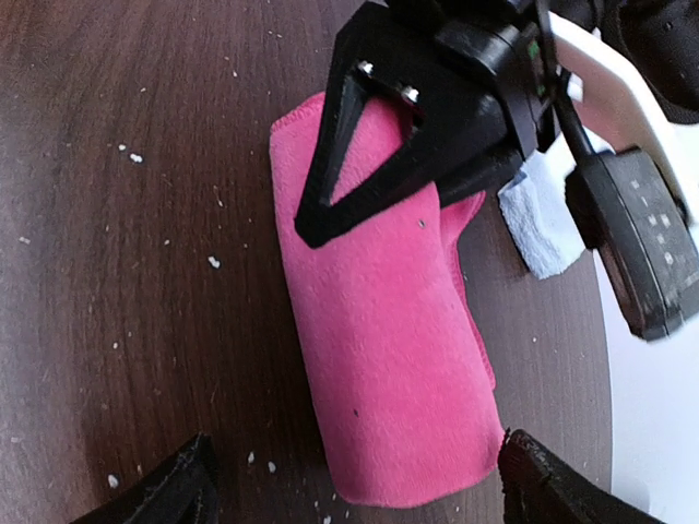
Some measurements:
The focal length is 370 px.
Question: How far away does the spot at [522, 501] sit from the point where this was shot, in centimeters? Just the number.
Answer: 7.5

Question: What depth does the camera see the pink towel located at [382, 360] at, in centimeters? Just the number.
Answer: 10.5

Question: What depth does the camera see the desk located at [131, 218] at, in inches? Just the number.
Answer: 4.5

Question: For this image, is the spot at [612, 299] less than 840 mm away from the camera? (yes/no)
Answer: yes

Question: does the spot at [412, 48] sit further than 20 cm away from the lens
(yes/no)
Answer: no

